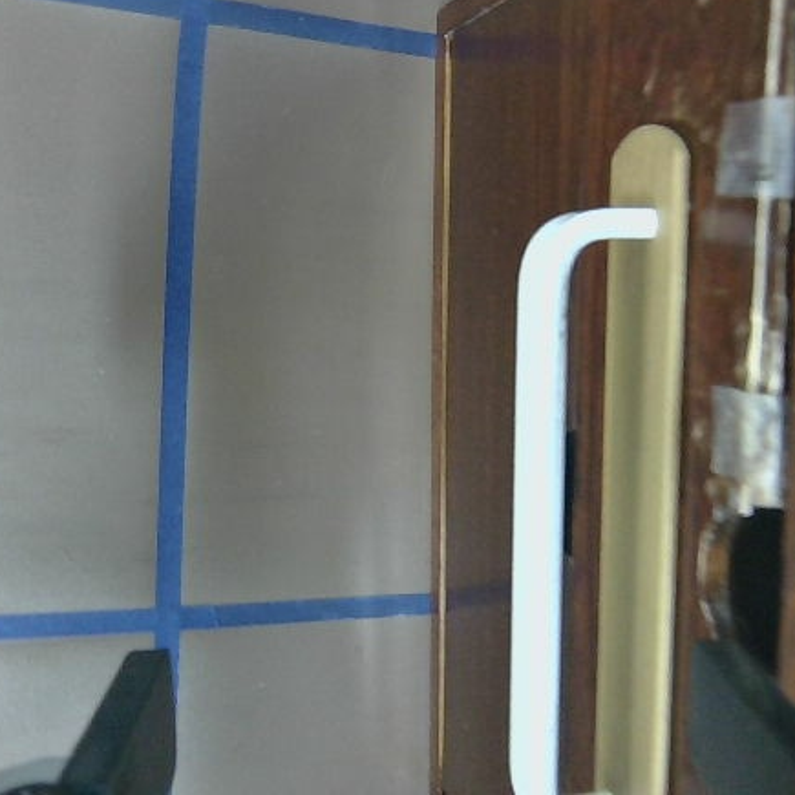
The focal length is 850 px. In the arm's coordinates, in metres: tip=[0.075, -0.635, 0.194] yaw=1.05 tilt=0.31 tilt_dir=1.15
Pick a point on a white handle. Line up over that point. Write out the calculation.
White handle: at (547, 264)
Going straight down, the gripper lands at: (250, 465)
Offset right in the image ≈ 0.046 m
Offset up in the image ≈ 0.076 m
Image right, in the arm's axes = (cos(yaw), sin(yaw)) = (cos(1.05), sin(1.05)) = (0.498, 0.867)
Image up, in the arm's axes = (-sin(yaw), cos(yaw)) = (-0.867, 0.498)
Move = offset right × image right + offset up × image up = 0.046 × (0.498, 0.867) + 0.076 × (-0.867, 0.498) = (-0.043, 0.078) m
Goal = tip + move = (0.075, -0.635) + (-0.043, 0.078) = (0.032, -0.557) m
Distance to move = √((-0.043)² + 0.078²) = 0.089 m
Lined up to begin with (within 0.02 m)? 0.089 ≥ 0.02, so no
